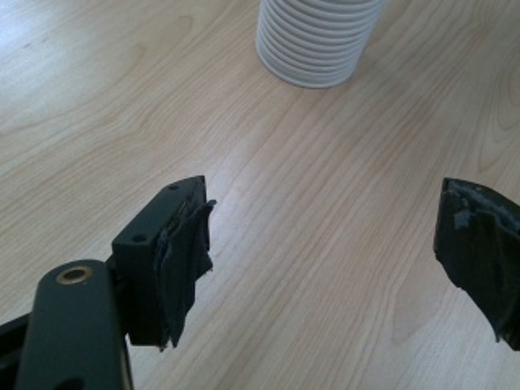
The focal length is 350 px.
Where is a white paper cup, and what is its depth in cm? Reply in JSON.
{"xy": [312, 31], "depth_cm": 19.9}
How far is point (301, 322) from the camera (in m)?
0.17
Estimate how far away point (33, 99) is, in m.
0.20
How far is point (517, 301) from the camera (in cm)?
7.2
